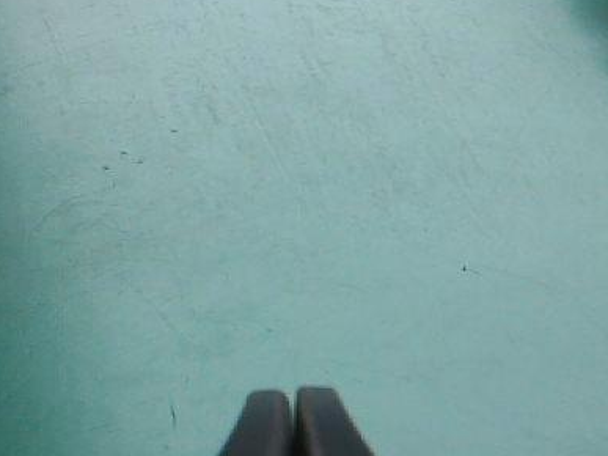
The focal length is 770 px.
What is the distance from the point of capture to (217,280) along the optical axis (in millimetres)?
337

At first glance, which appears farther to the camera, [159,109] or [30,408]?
[159,109]

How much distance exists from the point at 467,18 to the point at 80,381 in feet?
1.093

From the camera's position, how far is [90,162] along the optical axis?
37.8cm

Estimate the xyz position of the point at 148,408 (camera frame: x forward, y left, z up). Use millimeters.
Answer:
(293, 59, -68)

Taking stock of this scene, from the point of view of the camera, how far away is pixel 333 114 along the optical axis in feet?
1.383

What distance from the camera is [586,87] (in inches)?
18.01

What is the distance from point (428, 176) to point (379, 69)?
3.51 inches

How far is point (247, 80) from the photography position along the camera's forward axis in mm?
433

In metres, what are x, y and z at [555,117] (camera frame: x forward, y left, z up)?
(0.436, -0.139, 0.061)

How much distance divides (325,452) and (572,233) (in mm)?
310

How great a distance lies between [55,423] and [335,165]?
0.185 meters

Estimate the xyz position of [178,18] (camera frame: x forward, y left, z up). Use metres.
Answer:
(0.468, 0.075, 0.126)

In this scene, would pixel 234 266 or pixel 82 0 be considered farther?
pixel 82 0

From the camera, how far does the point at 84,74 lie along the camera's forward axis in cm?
42.3

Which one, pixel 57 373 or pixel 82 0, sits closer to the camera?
pixel 57 373

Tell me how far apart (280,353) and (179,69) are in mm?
193

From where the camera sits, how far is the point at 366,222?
0.369 meters

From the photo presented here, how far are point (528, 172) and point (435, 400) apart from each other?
15.0 centimetres

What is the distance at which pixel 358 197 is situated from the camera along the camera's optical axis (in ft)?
1.247

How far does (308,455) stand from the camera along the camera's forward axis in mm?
95
